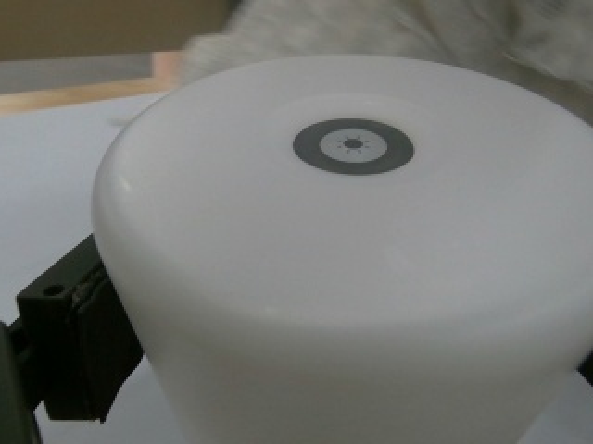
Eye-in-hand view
Of the pair pixel (80,154) and pixel (558,337), the one farther out is pixel (80,154).
From the camera's viewpoint, the closer of pixel (10,156) and pixel (88,259) is pixel (88,259).
Along the camera's viewing axis, pixel (178,313) is 5.7 cm out.
Of pixel (340,391) and pixel (151,36), the camera is closer to pixel (340,391).
The 3D distance between pixel (151,36) and pixel (10,156) comes to 151.2 cm.
